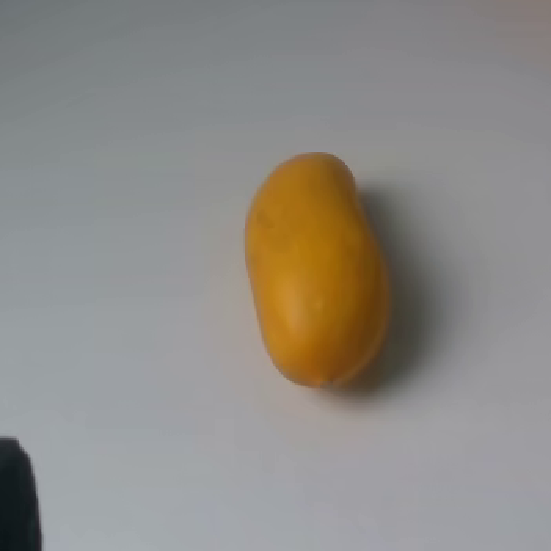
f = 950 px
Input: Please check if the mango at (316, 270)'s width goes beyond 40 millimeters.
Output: Yes.
